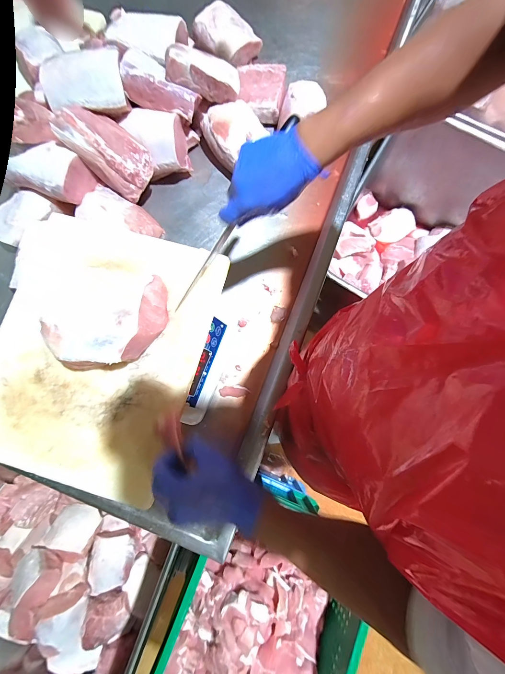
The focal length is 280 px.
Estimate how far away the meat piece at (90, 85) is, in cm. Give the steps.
Opposite edges: (39, 81), (122, 81)
Physical size ≈ 16.8 cm
Size in the image = 122 − 39 = 83 px
Depth = focal length × physical size ÷ size in the image = 280 × 16.8 ÷ 83 = 56.7 cm
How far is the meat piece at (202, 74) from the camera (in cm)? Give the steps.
Opposite edges: (164, 58), (239, 91)
Physical size ≈ 17.7 cm
Size in the image = √((239 − 164)² + (91 − 58)²) = 82 px
Depth = focal length × physical size ÷ size in the image = 280 × 17.7 ÷ 82 = 60.4 cm
